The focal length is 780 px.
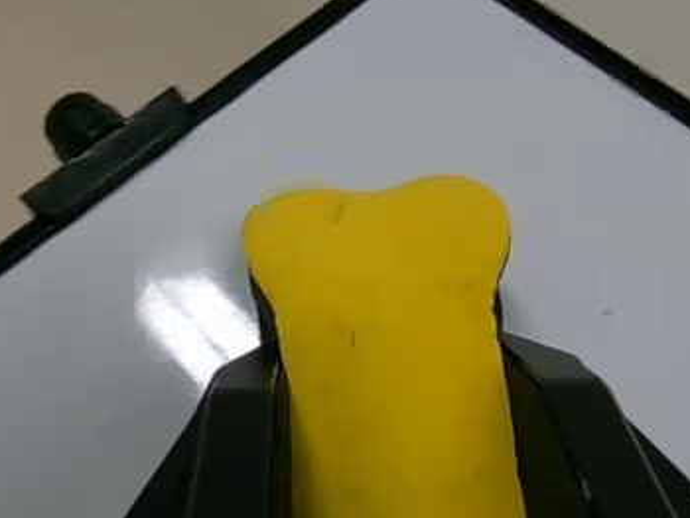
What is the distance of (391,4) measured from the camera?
14.3 cm

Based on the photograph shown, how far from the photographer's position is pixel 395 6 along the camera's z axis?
143mm

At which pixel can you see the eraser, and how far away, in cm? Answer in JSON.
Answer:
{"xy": [401, 457], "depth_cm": 8.5}

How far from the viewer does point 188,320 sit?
0.387ft

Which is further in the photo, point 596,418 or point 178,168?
point 178,168

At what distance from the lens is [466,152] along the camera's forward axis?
12.7 centimetres

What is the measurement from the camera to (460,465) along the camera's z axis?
8.4cm

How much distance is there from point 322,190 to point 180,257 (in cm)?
2.8

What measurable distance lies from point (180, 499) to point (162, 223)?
63mm

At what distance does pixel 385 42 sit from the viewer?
13.9 centimetres

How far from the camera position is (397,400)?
0.088m

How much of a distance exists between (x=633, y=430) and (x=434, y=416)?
0.021 meters

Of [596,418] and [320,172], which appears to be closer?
[596,418]

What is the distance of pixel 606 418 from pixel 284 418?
3.4 centimetres

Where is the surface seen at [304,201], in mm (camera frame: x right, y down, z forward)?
(-6, -8, 107)

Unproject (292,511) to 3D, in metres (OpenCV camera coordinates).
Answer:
(-0.006, 0.027, 0.081)

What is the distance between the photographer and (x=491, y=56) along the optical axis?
0.136 m
